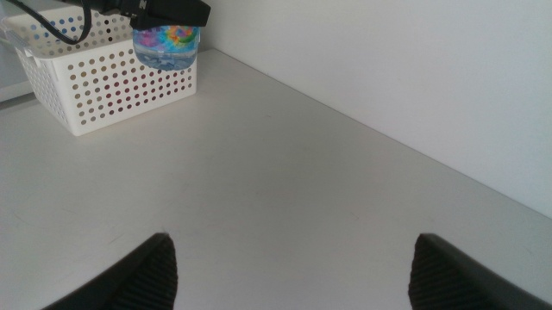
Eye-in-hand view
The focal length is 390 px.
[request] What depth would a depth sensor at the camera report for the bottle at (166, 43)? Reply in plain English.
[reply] The camera is 14.5 inches from the bottle at (166, 43).
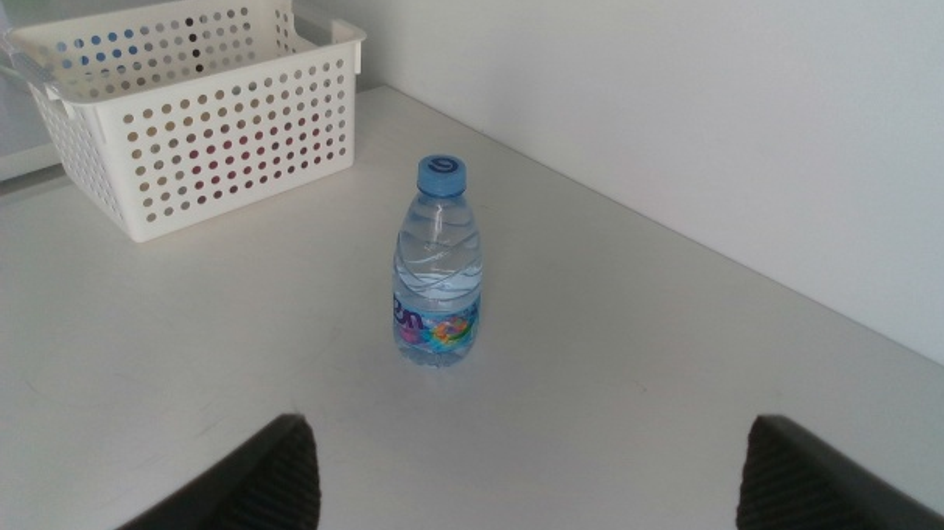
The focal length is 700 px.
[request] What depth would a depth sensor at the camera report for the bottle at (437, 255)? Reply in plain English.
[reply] The camera is 18.0 inches from the bottle at (437, 255).
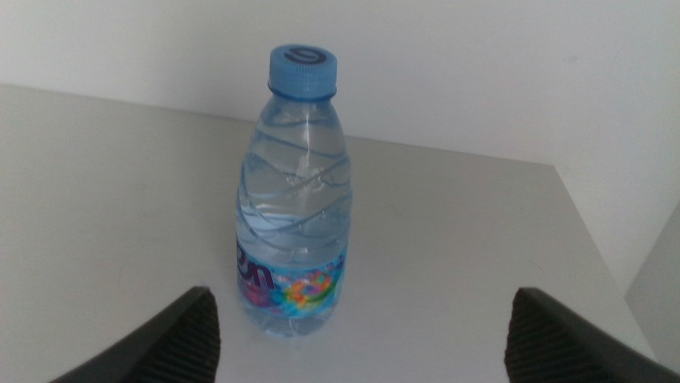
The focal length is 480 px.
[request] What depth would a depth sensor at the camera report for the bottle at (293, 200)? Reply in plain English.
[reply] The camera is 9.5 inches from the bottle at (293, 200).
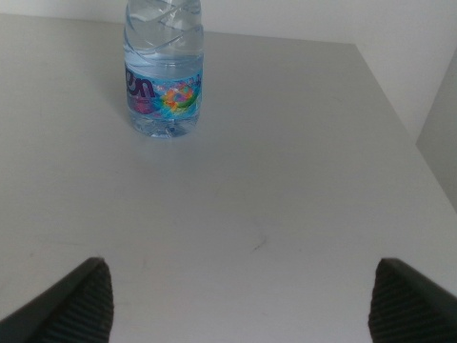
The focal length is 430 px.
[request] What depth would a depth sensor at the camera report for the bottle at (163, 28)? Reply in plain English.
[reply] The camera is 12.7 inches from the bottle at (163, 28).
